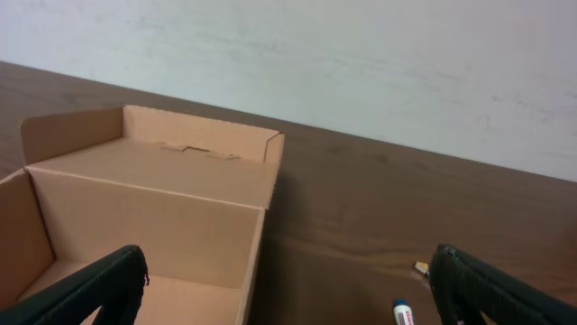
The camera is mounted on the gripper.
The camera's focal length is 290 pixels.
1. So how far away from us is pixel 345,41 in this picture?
It's about 53.8 cm away.
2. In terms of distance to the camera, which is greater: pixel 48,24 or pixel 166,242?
Pixel 48,24 lies farther out.
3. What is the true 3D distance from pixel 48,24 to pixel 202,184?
Straight line: 65.9 cm.
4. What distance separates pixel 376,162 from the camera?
Approximately 53.1 cm.
